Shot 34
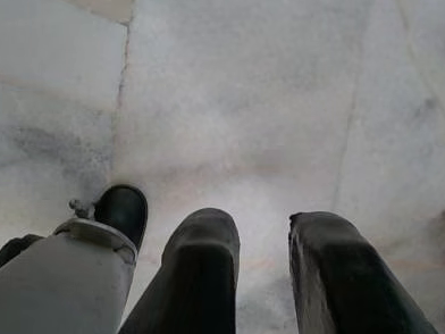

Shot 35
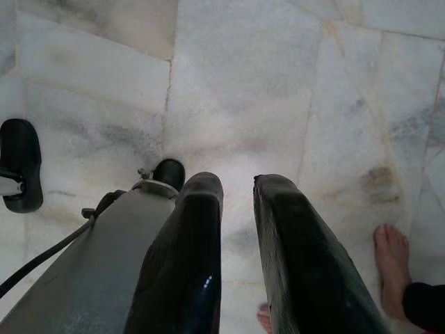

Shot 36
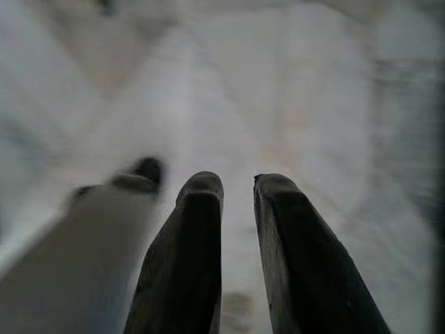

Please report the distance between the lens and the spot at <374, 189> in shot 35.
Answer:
roughly 27.0 inches
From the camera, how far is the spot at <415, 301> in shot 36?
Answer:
roughly 34.6 inches
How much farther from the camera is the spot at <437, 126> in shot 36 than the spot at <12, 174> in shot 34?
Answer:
9.5 inches
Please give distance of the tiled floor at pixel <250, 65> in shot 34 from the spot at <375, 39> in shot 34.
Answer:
roughly 7.2 inches
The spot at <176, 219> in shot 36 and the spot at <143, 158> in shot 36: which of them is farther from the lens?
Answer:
the spot at <143, 158> in shot 36
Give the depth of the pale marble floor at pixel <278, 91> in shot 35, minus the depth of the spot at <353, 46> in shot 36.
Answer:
-7.1 inches
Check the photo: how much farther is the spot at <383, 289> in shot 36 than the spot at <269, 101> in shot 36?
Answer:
roughly 8.7 inches
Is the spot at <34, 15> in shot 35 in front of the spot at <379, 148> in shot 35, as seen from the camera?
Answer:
yes
